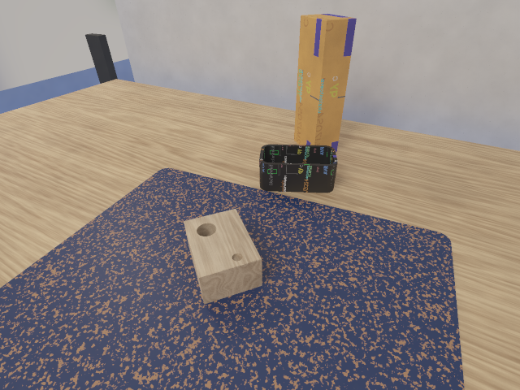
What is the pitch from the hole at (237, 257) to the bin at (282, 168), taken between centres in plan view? Roughly 19.7 cm
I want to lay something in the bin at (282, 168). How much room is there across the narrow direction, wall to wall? Roughly 4.9 cm
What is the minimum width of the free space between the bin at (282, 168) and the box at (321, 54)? Roughly 4.1 cm
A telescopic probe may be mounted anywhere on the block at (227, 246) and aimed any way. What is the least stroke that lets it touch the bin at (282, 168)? Roughly 9.3 cm
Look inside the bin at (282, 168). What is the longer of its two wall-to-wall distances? Roughly 9.5 cm
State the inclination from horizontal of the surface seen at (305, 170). Roughly 90°
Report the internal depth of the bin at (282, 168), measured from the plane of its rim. Roughly 3.8 cm
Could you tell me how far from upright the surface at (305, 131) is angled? Roughly 0°
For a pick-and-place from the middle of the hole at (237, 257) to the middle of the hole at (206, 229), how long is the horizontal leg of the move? Roughly 4.9 cm
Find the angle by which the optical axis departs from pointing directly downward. Roughly 54°
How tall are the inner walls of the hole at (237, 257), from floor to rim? Roughly 0.4 cm
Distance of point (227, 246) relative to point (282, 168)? Roughly 15.4 cm
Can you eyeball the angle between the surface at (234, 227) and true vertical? Roughly 90°
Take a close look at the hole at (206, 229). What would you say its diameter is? Roughly 1.9 cm
